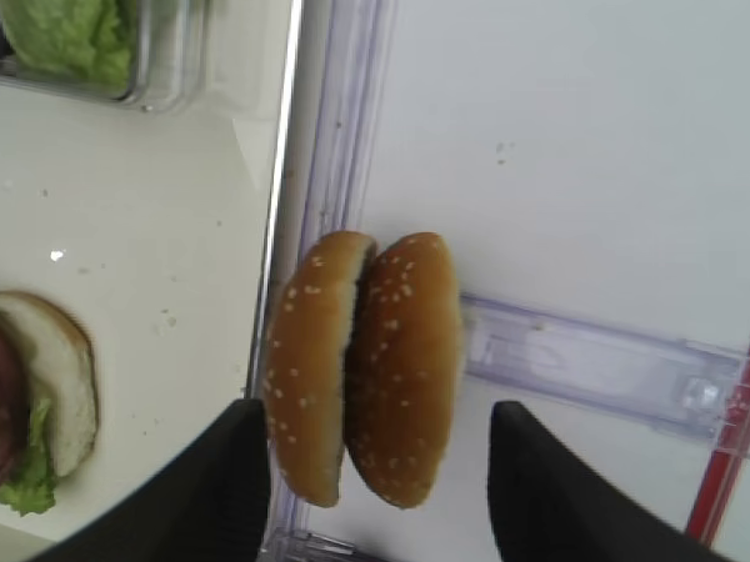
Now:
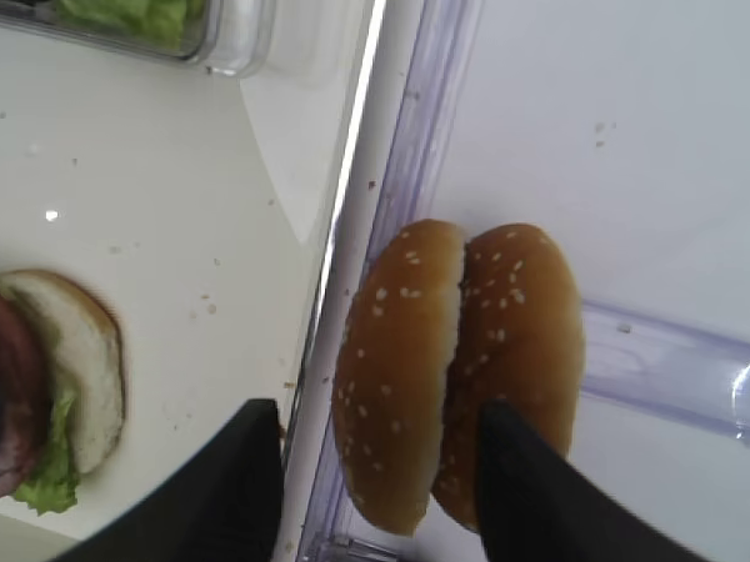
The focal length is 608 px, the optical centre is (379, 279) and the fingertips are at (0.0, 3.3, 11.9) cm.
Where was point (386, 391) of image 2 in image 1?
[295, 373]
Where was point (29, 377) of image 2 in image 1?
[8, 386]
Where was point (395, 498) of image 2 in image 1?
[308, 467]
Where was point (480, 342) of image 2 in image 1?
[380, 332]
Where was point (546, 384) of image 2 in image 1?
[428, 363]
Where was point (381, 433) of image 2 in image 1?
[293, 410]
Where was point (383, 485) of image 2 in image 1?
[297, 455]
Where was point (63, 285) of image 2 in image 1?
[38, 304]
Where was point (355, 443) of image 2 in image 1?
[276, 422]
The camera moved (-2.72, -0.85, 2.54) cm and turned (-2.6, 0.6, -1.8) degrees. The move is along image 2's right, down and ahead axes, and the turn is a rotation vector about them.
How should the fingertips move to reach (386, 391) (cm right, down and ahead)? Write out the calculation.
Same point in image 1: (295, 373)
Lens distortion: small
With the camera's turn undone = (295, 373) rotated by (2.6, -0.6, 1.8) degrees = (287, 342)
Disparity in x = 287 - 386 = -99 px
Pixels from centre = 287 - 379 = -92 px
Depth = (focal length * move right - pixels from centre * move ahead) / disparity = (608 * (-2.72) - (-92) * 2.54) / (-99) = (-1653.76 - (-233.68)) / (-99) = -1420.08 / (-99) = 14.3 cm
Right of the camera = (x - centre x) * depth / focal length = (386 - 379) * 14.3 / 608 = 0.2 cm
Down from the camera = (y - centre y) * depth / focal length = (391 - 279) * 14.3 / 608 = 2.6 cm
Offset = (right, down, depth) - fingertips = (0.2, 2.6, 14.3) - (0.0, 3.3, 11.9) = (0.2, -0.7, 2.4) cm
Between the fingers? no
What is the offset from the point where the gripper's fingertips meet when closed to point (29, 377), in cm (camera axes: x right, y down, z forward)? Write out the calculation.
Same point in image 1: (8, 386)
Lens distortion: small
With the camera's turn undone = (8, 386) rotated by (2.6, -0.6, 1.8) degrees = (-1, 347)
Disparity in x = -1 - 29 = -30 px
Pixels from centre = -1 - 379 = -380 px
Depth = (focal length * move right - pixels from centre * move ahead) / disparity = (608 * (-2.72) - (-380) * 2.54) / (-30) = (-1653.76 - (-965.2)) / (-30) = -688.56 / (-30) = 23.0 cm
Right of the camera = (x - centre x) * depth / focal length = (29 - 379) * 23.0 / 608 = -13.2 cm
Down from the camera = (y - centre y) * depth / focal length = (377 - 279) * 23.0 / 608 = 3.7 cm
Offset = (right, down, depth) - fingertips = (-13.2, 3.7, 23.0) - (0.0, 3.3, 11.9) = (-13.2, 0.4, 11.1) cm
Between the fingers? no
